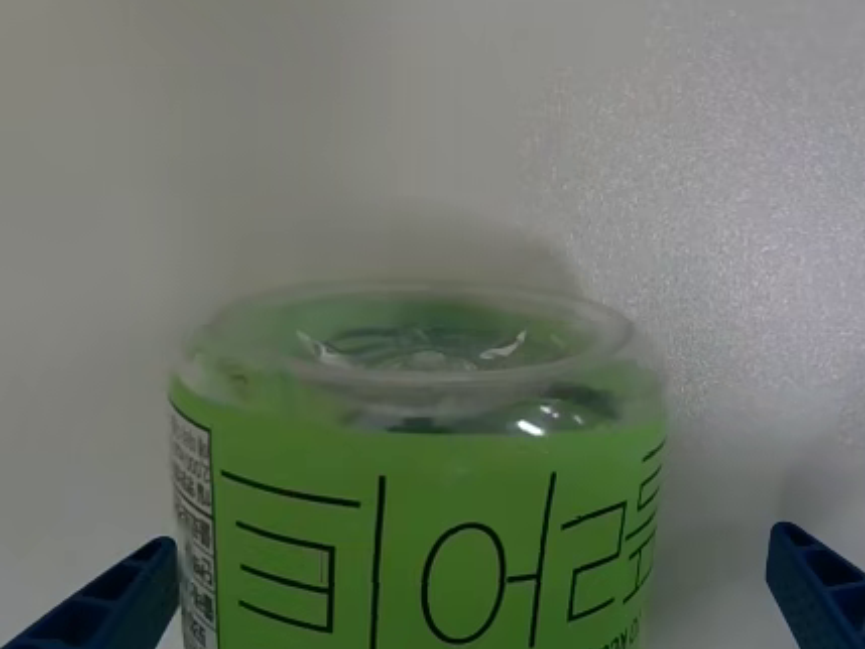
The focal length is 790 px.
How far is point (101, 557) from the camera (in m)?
0.150
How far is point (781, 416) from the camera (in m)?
0.134
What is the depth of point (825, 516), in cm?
13.7
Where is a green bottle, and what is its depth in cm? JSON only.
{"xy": [414, 595], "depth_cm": 7.9}
